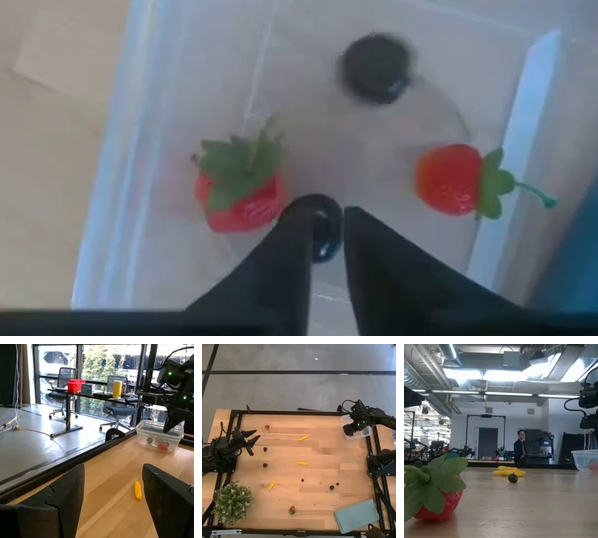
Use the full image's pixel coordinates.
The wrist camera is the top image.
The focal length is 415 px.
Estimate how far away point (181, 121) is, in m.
0.17
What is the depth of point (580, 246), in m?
0.17
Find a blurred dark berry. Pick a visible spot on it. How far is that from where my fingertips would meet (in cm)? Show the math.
Where the fingertips would meet: pixel (331, 229), depth ≈ 10.9 cm
Blurred dark berry: pixel (376, 67), depth ≈ 16.1 cm
Ahead = object depth - fingertip depth = 16.1 - 10.9 = 5.2 cm
Right of the fingertips ≈ 2.3 cm
Down from the fingertips ≈ -5.4 cm
Total distance = sqrt(ahead^2 + right^2 + down^2) = sqrt(5.2^2 + 2.3^2 + (-5.4)^2) = 7.8 cm
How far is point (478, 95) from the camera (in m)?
0.17
